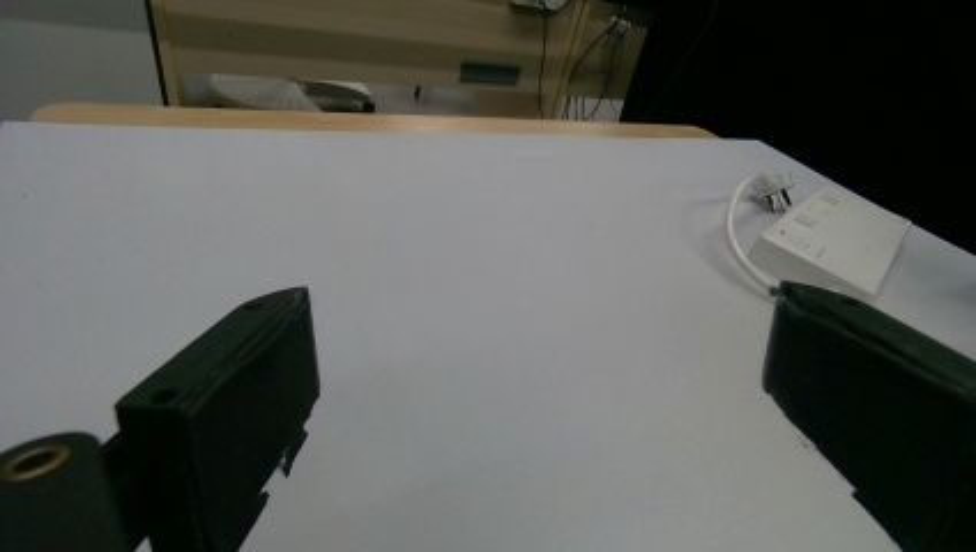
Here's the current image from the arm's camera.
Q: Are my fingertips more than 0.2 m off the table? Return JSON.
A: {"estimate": false}
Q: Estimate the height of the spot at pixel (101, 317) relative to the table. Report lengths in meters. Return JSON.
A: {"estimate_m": 0.000}
